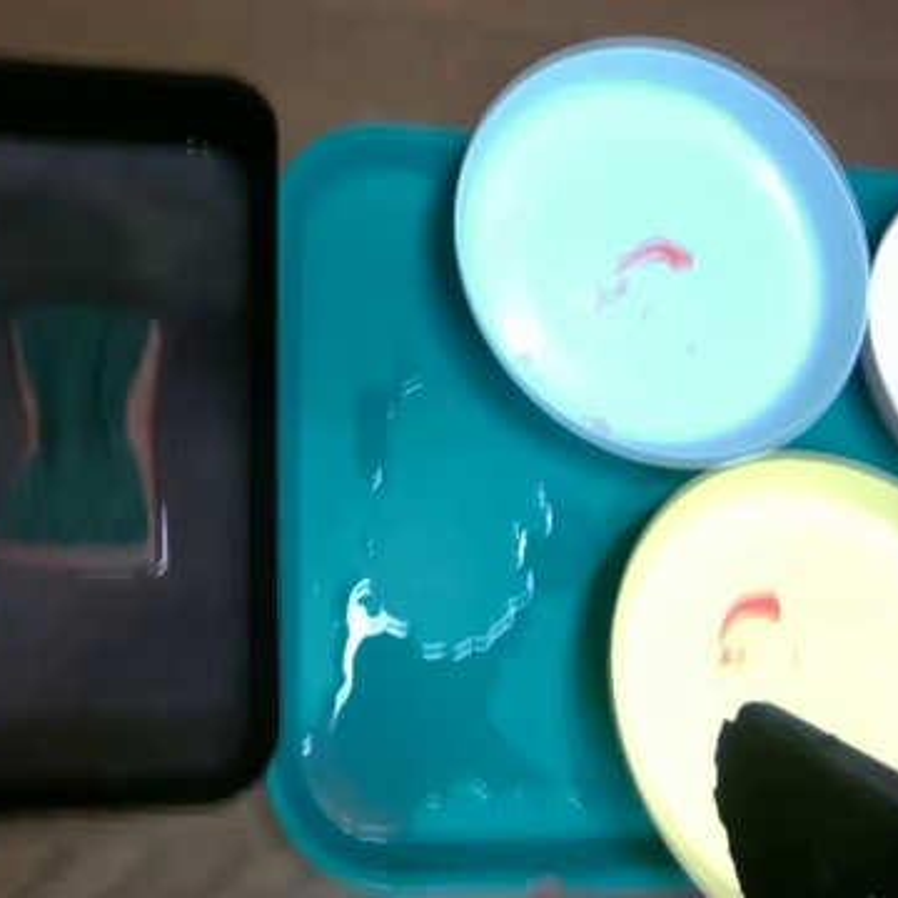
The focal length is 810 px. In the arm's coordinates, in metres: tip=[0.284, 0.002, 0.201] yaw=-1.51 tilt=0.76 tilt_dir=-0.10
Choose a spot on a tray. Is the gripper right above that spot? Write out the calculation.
Tray: pixel (452, 789)
Where the gripper would land: (241, 710)
Offset right in the picture ≈ 0.078 m
Offset up in the picture ≈ -0.027 m
Picture right, in the arm's axes = (cos(yaw), sin(yaw)) = (cos(-1.51), sin(-1.51)) = (0.061, -0.998)
Picture up, in the arm's axes = (-sin(yaw), cos(yaw)) = (0.998, 0.061)
Move = offset right · picture right + offset up · picture up = 0.078 · (0.061, -0.998) + (-0.027) · (0.998, 0.061) = (-0.022, -0.079) m
New position = tip + move = (0.284, 0.002) + (-0.022, -0.079) = (0.262, -0.077) m
Distance to move = √((-0.022)² + (-0.079)²) = 0.082 m
Lined up (within 0.02 m)? 0.082 ≥ 0.02, so no
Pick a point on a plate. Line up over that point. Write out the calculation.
Plate: pixel (816, 599)
Where the gripper would land: (241, 710)
Offset right in the picture ≈ 0.230 m
Offset up in the picture ≈ 0.043 m
Picture right, in the arm's axes = (cos(yaw), sin(yaw)) = (cos(-1.51), sin(-1.51)) = (0.061, -0.998)
Picture up, in the arm's axes = (-sin(yaw), cos(yaw)) = (0.998, 0.061)
Move = offset right · picture right + offset up · picture up = 0.230 · (0.061, -0.998) + 0.043 · (0.998, 0.061) = (0.057, -0.227) m
New position = tip + move = (0.284, 0.002) + (0.057, -0.227) = (0.341, -0.225) m
Distance to move = √(0.057² + (-0.227)²) = 0.234 m
Lined up already (within 0.02 m)? 0.234 ≥ 0.02, so no
